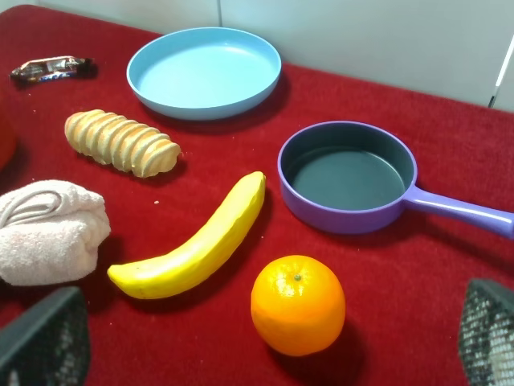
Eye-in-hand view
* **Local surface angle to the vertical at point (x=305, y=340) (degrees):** 11°
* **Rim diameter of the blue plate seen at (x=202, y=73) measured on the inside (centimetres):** 20.2 cm
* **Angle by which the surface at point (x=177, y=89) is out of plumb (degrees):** 90°
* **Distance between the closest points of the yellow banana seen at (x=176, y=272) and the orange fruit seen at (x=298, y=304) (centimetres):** 6.2 cm
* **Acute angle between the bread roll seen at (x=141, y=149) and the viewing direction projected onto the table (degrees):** 60°
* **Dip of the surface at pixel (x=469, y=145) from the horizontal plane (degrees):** 0°
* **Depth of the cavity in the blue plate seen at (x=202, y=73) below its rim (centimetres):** 3.0 cm
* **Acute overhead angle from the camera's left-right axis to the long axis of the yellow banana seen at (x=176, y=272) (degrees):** 43°
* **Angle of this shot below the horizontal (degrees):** 46°
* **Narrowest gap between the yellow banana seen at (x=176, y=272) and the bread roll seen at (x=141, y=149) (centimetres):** 8.7 cm
